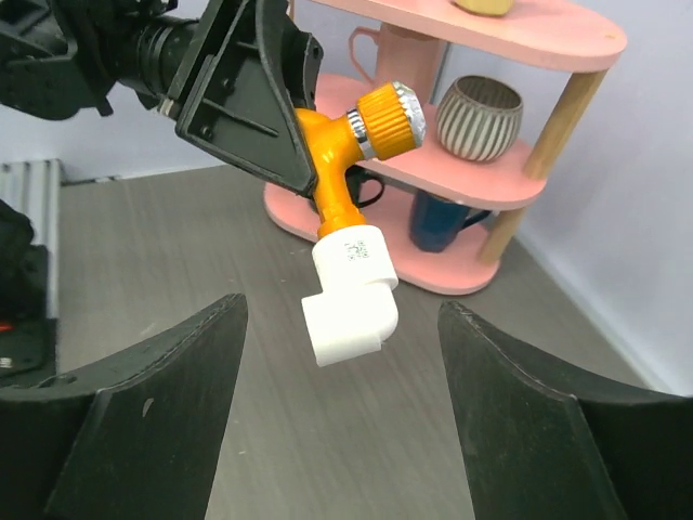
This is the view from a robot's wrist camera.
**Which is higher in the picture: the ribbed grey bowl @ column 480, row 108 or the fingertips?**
The ribbed grey bowl @ column 480, row 108 is higher in the picture.

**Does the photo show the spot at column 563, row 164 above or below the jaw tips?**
The spot at column 563, row 164 appears above the jaw tips in the photo.

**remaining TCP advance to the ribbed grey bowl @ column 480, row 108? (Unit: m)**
Approximately 0.347 meters.

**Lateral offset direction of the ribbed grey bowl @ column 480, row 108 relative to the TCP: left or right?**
From what I can see, right.

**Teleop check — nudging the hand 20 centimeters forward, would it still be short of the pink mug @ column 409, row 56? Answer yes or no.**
yes

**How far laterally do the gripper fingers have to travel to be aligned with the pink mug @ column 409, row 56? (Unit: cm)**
It comes to 7.4 centimeters right.

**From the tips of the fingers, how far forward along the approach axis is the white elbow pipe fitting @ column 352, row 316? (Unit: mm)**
About 24 millimeters along the axis.

